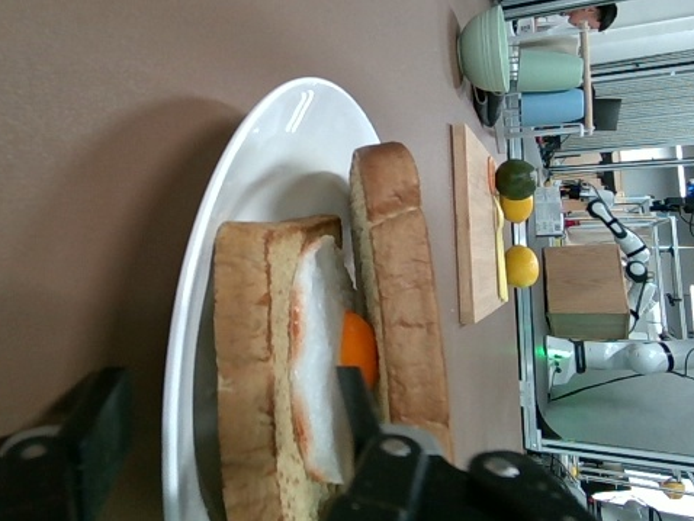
- How far does the hand need to go straight ahead to be even with the plate at pixel (x=283, y=167) (inches)?
- 2.8 inches.
- Is it an upward or downward move in the gripper's image to point at the plate at pixel (x=283, y=167)?
- Up.
- Which way, and how far, should the hand shift sideways to be centered on the egg slice at pixel (x=323, y=289) (inches)?
- 1.2 inches right.
- Forward distance along the gripper's axis, fingertips to the yolk at pixel (x=357, y=341) (inches)?
- 1.7 inches.
- How much do the fingers need to go left or right to get in line with the yolk at pixel (x=357, y=341) (inches)?
- 1.7 inches right.
- Seen from my wrist camera, is the egg slice at pixel (x=323, y=289) above or below my line, and how far (inches)?
- 0.7 inches up.
- How far does the arm still need to advance before the fingertips are even with the egg slice at pixel (x=323, y=289) (inches)?
- 1.7 inches.
- Side of the plate at pixel (x=283, y=167) with respect to the end effector: left or right?
- Right.
